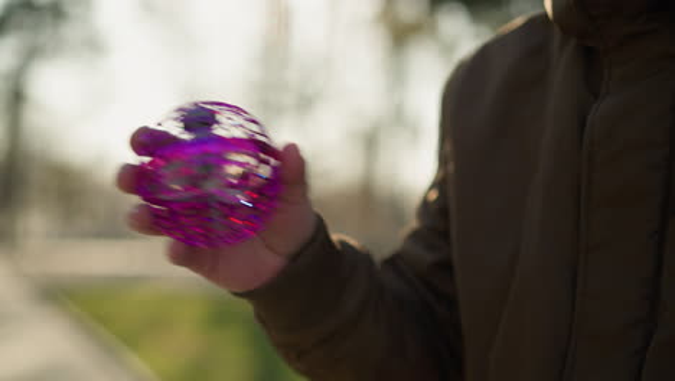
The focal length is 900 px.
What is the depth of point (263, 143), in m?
0.59
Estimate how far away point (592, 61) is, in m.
0.61
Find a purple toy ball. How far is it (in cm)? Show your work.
Location: (212, 176)
Endpoints: (198, 246), (227, 104)
Size in pixels = √((227 - 198)² + (246 - 104)²) = 145 px
True size ≈ 9.3 cm
Depth = focal length · true size / size in pixels = 900 · 9.3 / 145 = 57.7 cm
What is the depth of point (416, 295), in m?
0.70
